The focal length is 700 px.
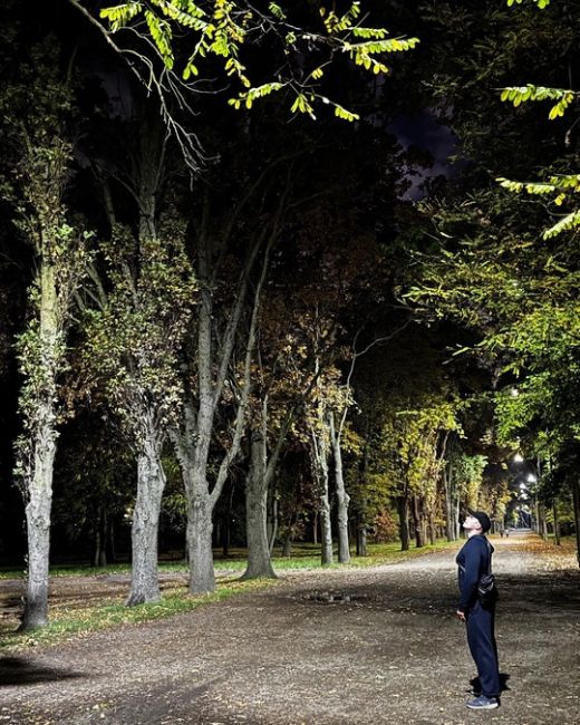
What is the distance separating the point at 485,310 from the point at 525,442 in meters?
6.53

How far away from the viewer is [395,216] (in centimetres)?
2195

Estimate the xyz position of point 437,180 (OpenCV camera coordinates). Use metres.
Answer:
(4.55, -5.61, 21.53)

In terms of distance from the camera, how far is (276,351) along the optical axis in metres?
23.2

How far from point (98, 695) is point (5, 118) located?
1097cm

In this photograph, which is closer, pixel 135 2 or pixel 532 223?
pixel 135 2

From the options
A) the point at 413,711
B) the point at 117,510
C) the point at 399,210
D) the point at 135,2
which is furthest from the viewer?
the point at 117,510

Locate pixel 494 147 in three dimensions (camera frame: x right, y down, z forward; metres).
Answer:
(3.48, -3.65, 11.90)

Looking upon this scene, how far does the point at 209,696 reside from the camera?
24.1 ft

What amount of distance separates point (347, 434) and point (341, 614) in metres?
19.6

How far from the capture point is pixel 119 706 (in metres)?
7.08

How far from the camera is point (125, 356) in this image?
1579 cm

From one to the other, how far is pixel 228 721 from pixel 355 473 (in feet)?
103

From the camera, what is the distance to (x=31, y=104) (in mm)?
14164

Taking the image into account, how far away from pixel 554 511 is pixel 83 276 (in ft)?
100

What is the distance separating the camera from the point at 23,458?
13.4 meters

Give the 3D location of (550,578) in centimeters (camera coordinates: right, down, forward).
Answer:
(767, 636, 2061)

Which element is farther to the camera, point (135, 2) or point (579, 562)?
point (579, 562)

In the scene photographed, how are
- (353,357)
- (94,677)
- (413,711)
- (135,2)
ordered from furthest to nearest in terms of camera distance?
(353,357)
(94,677)
(413,711)
(135,2)

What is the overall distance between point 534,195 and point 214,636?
28.6ft

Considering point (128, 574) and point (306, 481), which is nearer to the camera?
point (128, 574)

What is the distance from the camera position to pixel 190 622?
43.4 ft

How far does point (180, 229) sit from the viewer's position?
1694 centimetres
